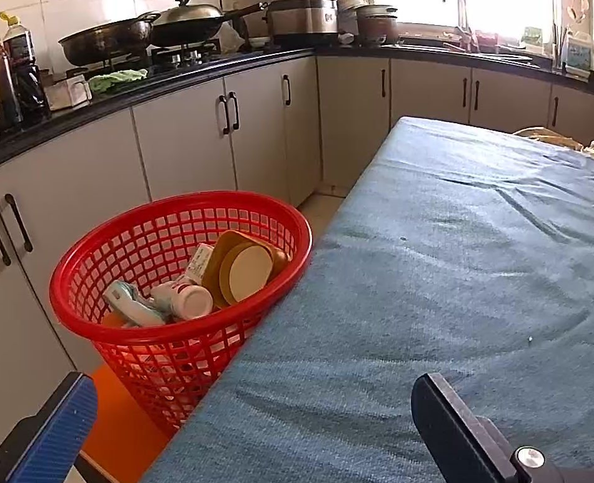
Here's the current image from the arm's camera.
Depth reading at the spot at (481, 242)?
A: 16.6 centimeters
B: 28.8 centimeters
Answer: B: 28.8 centimeters
Looking at this photo, what's the depth of the spot at (305, 330)?
A: 21.1 centimeters
B: 13.6 centimeters
Answer: A: 21.1 centimeters
Compute the depth of the spot at (490, 159) in camera coordinates.
A: 29.0 centimeters
B: 46.1 centimeters
Answer: B: 46.1 centimeters
distance camera the spot at (131, 206)
A: 88.0 centimeters
B: 183.9 centimeters
C: 42.1 centimeters
Answer: A: 88.0 centimeters
Say the depth of the spot at (38, 180).
A: 62.0 centimeters
B: 222.9 centimeters
C: 145.5 centimeters
D: 95.0 centimeters
Answer: A: 62.0 centimeters
What distance separates the spot at (422, 28) from the camera?
A: 373.5 centimeters
B: 185.6 centimeters
Answer: B: 185.6 centimeters
How far is the spot at (305, 330) from the spot at (38, 180)?
A: 147.5 centimeters
B: 30.7 centimeters
C: 67.3 centimeters
D: 323.5 centimeters
Answer: C: 67.3 centimeters
